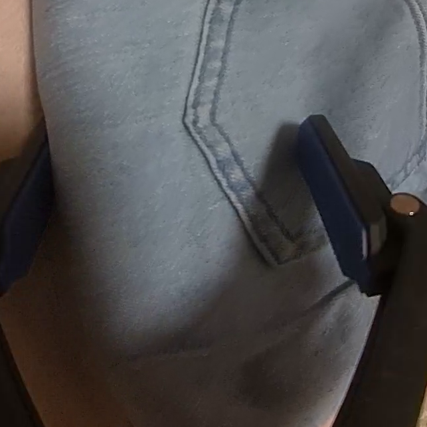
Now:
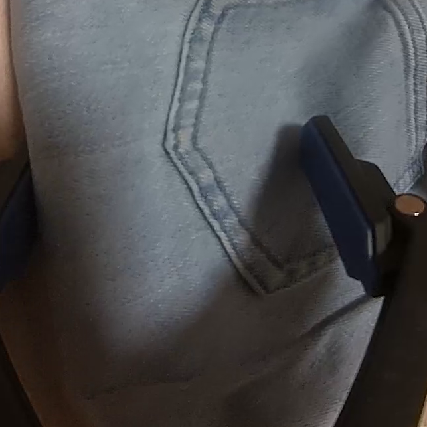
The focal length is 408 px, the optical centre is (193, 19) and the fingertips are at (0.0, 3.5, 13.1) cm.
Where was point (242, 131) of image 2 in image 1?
[259, 108]
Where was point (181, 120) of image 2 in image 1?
[200, 97]
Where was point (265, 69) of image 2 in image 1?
[283, 48]
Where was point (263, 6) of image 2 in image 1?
out of view
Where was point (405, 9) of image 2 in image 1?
out of view
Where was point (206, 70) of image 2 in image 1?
[226, 49]
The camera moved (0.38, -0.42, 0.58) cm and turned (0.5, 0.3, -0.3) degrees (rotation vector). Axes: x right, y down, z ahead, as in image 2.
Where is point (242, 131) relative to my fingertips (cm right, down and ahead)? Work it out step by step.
In image 1: (259, 108)
Lens distortion: small
Corrected for the turn = (259, 108) rotated by (-0.5, -0.3, 0.3) degrees = (256, 112)
Parallax in y = 112 - 131 = -19 px
Pixels from centre = 112 - 19 = 93 px
Depth = (focal length * move down - pixels from centre * move ahead) / parallax = (408 * (-0.42) - 93 * 0.58) / (-19) = (-171.36 - 53.94) / (-19) = -225.3 / (-19) = 11.9 cm
Right of the camera ~ 1.5 cm
Down from the camera ~ 3.4 cm
Offset = (right, down, depth) - fingertips = (1.5, 3.4, 11.9) - (0.0, 3.5, 13.1) = (1.5, -0.1, -1.2) cm
Between the fingers? yes
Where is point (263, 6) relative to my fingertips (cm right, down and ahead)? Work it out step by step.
In image 1: out of view, so can't triangulate
Depth by eye ~ 12.9 cm
Right of the camera = (x - centre x) * depth / focal length = (263 - 193) * 12.9 / 408 = 2.2 cm
Down from the camera = (y - centre y) * depth / focal length = (6 - 19) * 12.9 / 408 = -0.4 cm
Offset = (right, down, depth) - fingertips = (2.2, -0.4, 12.9) - (0.0, 3.5, 13.1) = (2.2, -3.9, -0.2) cm
Between the fingers? no
